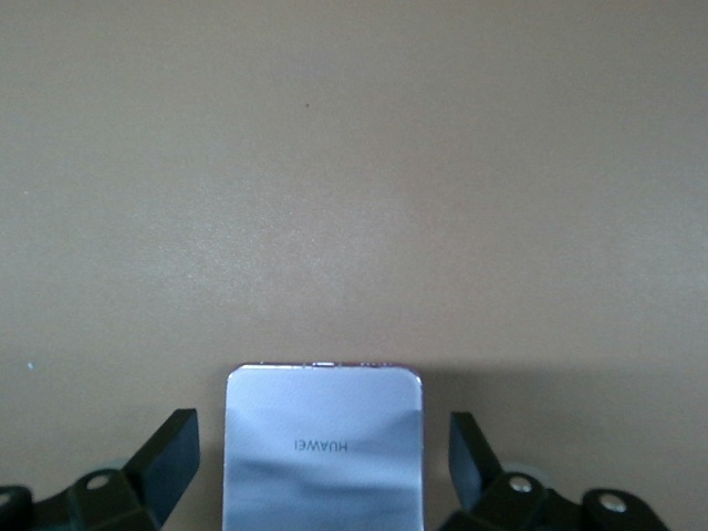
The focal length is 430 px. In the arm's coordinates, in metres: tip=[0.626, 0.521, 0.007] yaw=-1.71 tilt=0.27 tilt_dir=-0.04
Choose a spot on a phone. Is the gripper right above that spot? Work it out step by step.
Phone: pixel (323, 443)
Spot straight below the gripper: (328, 423)
Offset right in the picture: about -0.002 m
Offset up in the picture: about -0.006 m
Picture right, in the arm's axes = (cos(yaw), sin(yaw)) = (cos(-1.71), sin(-1.71)) = (-0.139, -0.990)
Picture up, in the arm's axes = (-sin(yaw), cos(yaw)) = (0.990, -0.139)
Move = offset right * picture right + offset up * picture up = -0.002 * (-0.139, -0.990) + (-0.006) * (0.990, -0.139) = (-0.006, 0.003) m
New position = tip + move = (0.626, 0.521) + (-0.006, 0.003) = (0.620, 0.524) m
Length of the move = sqrt((-0.006)^2 + 0.003^2) = 0.007 m
Lined up (within 0.02 m)? 0.007 < 0.02, so yes
